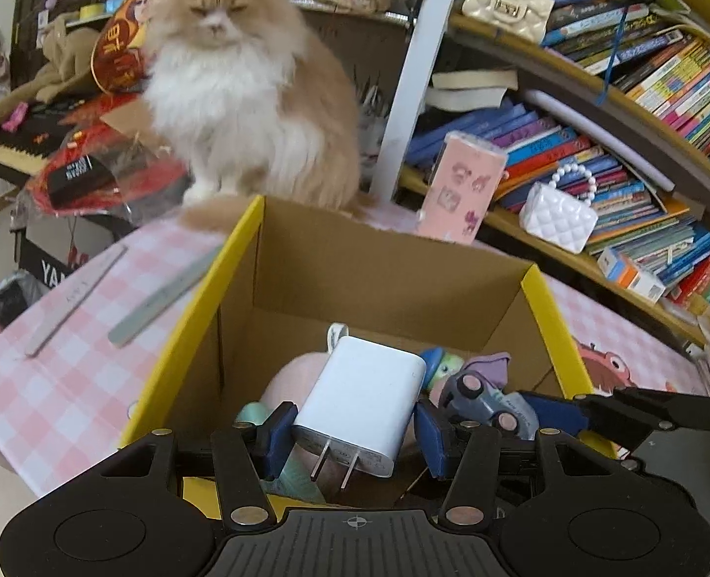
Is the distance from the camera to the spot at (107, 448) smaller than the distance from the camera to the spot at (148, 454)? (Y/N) N
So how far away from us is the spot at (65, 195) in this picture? approx. 38.2 cm
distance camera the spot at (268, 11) approx. 28.8 cm
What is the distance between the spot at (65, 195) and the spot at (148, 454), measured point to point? approx. 49.7 cm
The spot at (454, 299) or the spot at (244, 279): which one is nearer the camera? the spot at (244, 279)
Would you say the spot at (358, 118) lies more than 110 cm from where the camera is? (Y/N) N
